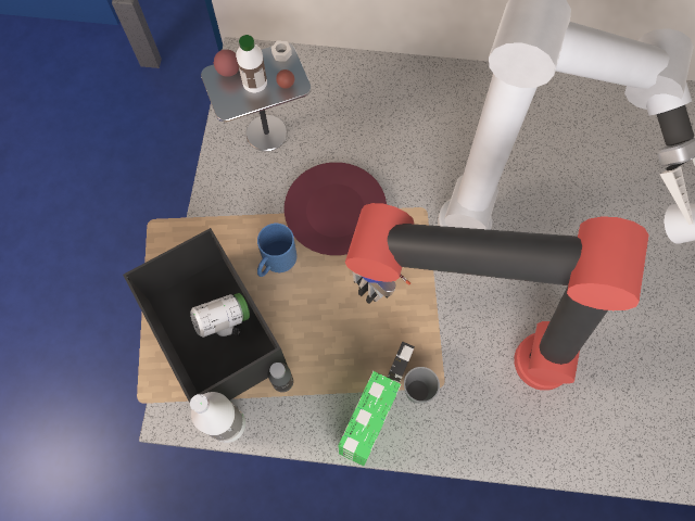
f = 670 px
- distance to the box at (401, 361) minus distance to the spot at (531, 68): 0.4 m.
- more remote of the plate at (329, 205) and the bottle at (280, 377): The plate.
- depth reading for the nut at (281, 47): 1.5 m.
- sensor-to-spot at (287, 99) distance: 1.4 m.
